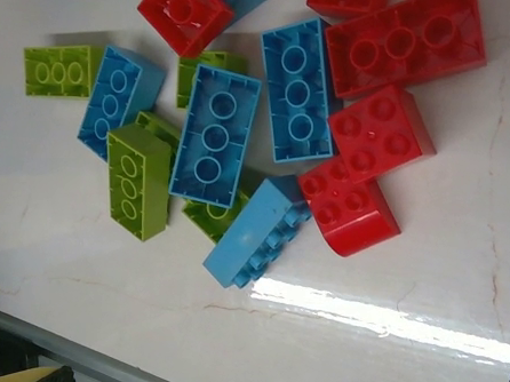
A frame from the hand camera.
Input: Estimate the blue brick at pixel x=224, y=98's real width, not how big it looks in the image. Report lengths in centimetres.
Output: 3.1 centimetres
Input: What's your best estimate of how long the blue brick at pixel x=224, y=98 is? Report lengths in centimetres.
Output: 6.3 centimetres
Input: Tell me the distance between the translucent lime brick at pixel x=62, y=71 and the blue lego at pixel x=128, y=85. Report lengths in centimetres.
Output: 6.7 centimetres
Input: Tell me which of the blue brick at pixel x=224, y=98 and the translucent lime brick at pixel x=62, y=71 is more distant from the lens.
Output: the translucent lime brick
